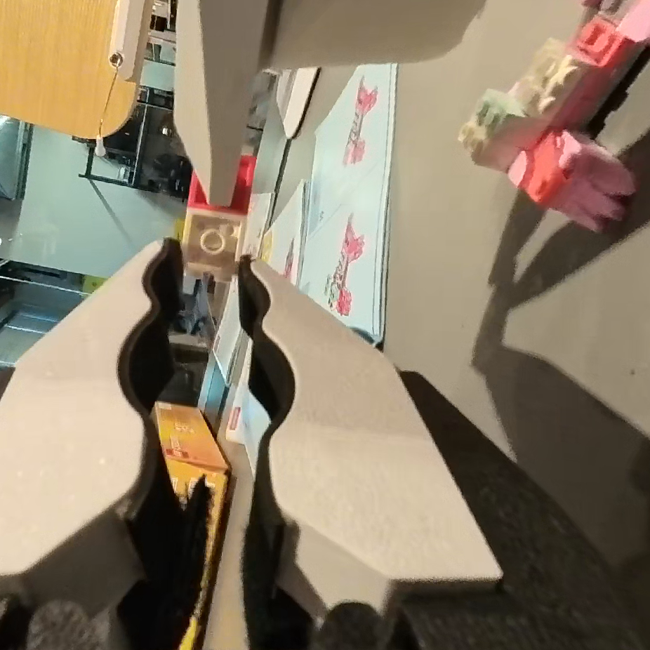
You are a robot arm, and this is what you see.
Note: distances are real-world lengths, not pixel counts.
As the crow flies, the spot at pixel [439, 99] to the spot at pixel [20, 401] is 9.0 inches.
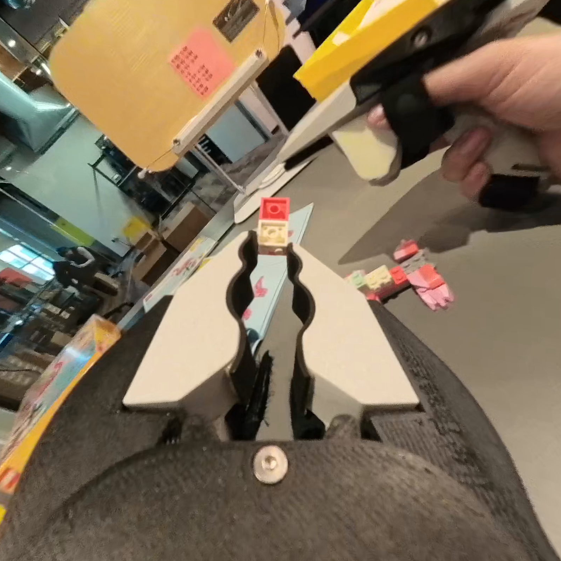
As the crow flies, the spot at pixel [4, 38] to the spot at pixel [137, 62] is 139.8 inches.
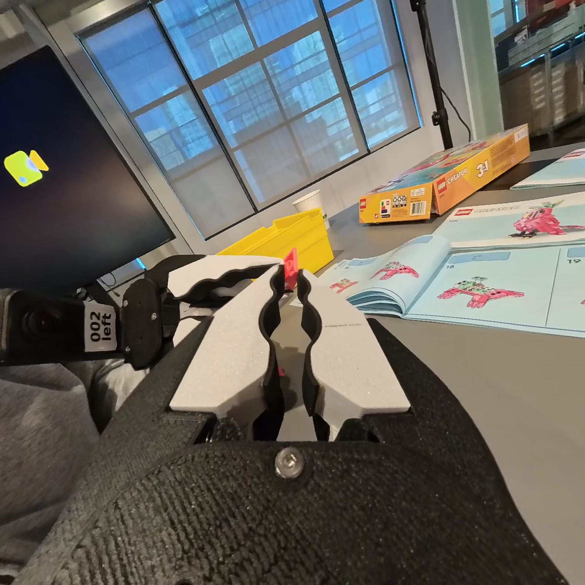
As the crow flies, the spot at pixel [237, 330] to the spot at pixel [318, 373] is 1.3 inches.
